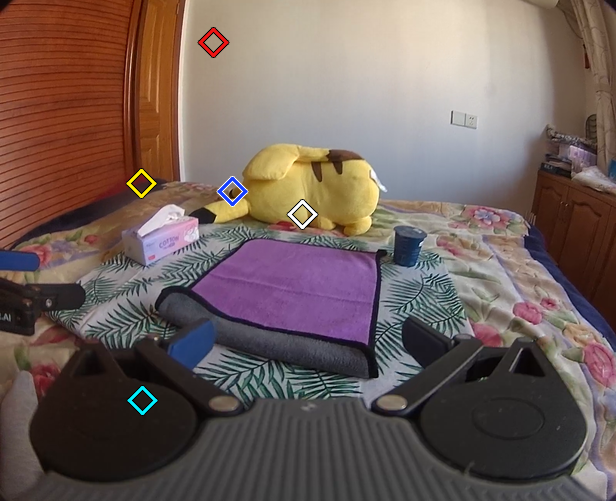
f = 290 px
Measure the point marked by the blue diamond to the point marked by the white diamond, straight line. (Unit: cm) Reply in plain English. 33.8 centimeters or so.
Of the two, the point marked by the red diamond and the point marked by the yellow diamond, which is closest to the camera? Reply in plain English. The point marked by the yellow diamond, it seems.
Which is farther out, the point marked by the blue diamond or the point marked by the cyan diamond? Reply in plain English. The point marked by the blue diamond lies farther out.
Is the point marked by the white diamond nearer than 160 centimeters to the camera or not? Yes
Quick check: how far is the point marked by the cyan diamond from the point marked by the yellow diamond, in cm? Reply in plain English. Estimated: 108.8 centimeters.
